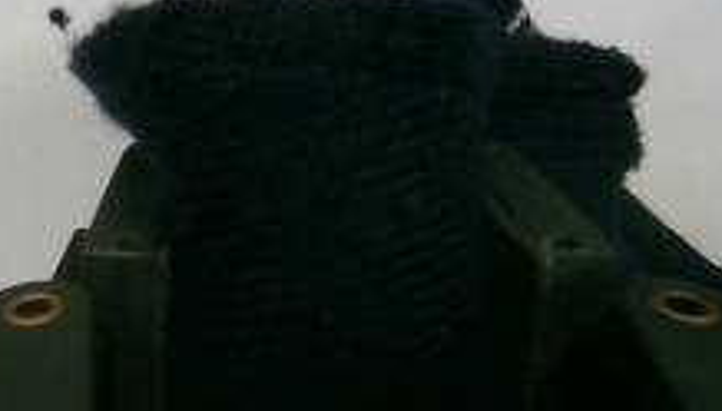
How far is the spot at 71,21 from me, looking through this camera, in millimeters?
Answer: The depth is 296 mm.
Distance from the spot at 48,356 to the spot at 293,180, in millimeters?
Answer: They're about 31 mm apart.
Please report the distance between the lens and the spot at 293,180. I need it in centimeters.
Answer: The spot at 293,180 sits about 8 cm away.
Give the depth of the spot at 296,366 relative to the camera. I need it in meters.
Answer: Somewhere near 0.08 m.
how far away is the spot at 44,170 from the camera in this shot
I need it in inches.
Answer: Approximately 10 in.
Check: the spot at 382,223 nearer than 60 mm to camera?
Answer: No
